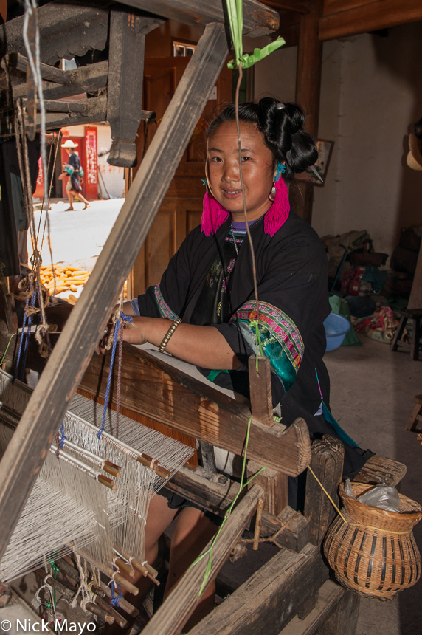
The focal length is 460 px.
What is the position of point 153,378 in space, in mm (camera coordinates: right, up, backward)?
(-171, -180, -1348)

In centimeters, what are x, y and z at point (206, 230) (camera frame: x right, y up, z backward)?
(-2, 39, -206)

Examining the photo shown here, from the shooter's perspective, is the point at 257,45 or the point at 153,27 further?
the point at 257,45

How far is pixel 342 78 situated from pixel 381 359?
17.1 feet

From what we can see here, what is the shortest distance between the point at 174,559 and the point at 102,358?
2.75 ft

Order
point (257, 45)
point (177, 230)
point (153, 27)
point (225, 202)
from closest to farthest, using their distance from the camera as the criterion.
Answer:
point (153, 27), point (225, 202), point (177, 230), point (257, 45)

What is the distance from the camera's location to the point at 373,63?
7.34 metres

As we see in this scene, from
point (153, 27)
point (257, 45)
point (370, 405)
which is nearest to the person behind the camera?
point (153, 27)

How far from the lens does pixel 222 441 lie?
1.28m

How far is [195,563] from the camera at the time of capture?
41.6 inches

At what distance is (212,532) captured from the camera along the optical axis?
168cm

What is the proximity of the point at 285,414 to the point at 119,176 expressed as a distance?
2307 cm

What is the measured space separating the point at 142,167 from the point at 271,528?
3.51 ft

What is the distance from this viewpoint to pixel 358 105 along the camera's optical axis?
7664mm

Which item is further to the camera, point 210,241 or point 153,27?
point 210,241

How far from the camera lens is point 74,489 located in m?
1.27

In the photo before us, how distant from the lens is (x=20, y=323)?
8.31ft

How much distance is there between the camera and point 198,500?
4.92 ft

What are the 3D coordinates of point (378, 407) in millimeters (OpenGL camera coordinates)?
(1483, -802, -4055)

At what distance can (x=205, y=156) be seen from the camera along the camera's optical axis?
195 centimetres

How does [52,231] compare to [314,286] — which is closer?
[314,286]

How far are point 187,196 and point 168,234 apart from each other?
0.51 m

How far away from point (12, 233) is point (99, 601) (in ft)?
6.89
